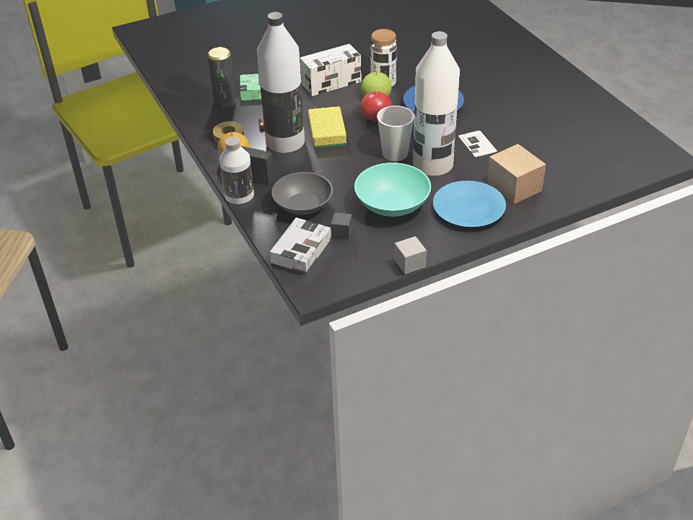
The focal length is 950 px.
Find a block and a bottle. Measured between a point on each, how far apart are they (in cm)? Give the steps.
Block: at (410, 255), depth ≈ 177.9 cm
Bottle: at (435, 108), depth ≈ 191.3 cm
Gap across the image ≈ 30.3 cm
Depth gap = 191.3 − 177.9 = 13.4 cm
Distance = √(gap across the image² + depth gap²) = √(30.3² + 13.4²) = 33.1 cm
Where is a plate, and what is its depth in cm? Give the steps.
Position in the image: (469, 204)
Edge pixels: (433, 203), (505, 203)
Size in the image = 505 − 433 = 72 px
Actual size ≈ 14.7 cm
Distance from the camera = focal length × actual size ÷ size in the image = 950 × 14.7 ÷ 72 = 194.0 cm
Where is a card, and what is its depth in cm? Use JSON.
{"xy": [477, 144], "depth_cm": 210.7}
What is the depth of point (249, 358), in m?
2.917
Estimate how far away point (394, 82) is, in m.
2.279
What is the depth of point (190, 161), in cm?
366.6
